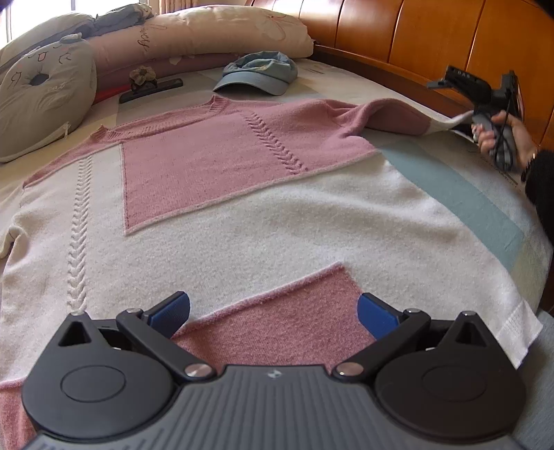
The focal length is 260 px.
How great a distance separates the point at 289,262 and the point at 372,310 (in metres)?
0.07

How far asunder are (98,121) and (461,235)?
600mm

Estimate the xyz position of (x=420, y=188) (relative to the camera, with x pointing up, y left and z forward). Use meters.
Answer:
(0.048, -0.154, 0.240)

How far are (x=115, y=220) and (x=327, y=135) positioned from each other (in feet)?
0.90

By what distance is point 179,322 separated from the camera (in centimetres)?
12.5

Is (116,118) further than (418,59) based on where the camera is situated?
No

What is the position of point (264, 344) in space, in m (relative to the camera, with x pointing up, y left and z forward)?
(-0.064, 0.006, 0.138)

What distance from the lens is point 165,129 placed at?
1.053ft

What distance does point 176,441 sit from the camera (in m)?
0.04

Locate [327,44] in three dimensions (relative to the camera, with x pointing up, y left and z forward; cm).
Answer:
(72.1, -20.0, 77.4)

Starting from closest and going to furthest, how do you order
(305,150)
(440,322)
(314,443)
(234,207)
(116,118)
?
(314,443)
(440,322)
(234,207)
(305,150)
(116,118)

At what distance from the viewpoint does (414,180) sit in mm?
269

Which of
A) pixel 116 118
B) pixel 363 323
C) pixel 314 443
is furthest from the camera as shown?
pixel 116 118

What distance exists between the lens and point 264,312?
0.15 metres

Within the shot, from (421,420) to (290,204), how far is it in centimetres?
19.5

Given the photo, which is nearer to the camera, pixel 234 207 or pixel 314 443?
pixel 314 443

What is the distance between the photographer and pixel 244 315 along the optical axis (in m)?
0.15

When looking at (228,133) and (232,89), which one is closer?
(228,133)

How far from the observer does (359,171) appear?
25.7 cm

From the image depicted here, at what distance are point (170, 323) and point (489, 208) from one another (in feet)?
1.18

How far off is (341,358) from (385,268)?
0.08m

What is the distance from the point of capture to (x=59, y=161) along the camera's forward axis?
0.906 ft

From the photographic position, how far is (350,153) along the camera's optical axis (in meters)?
0.27
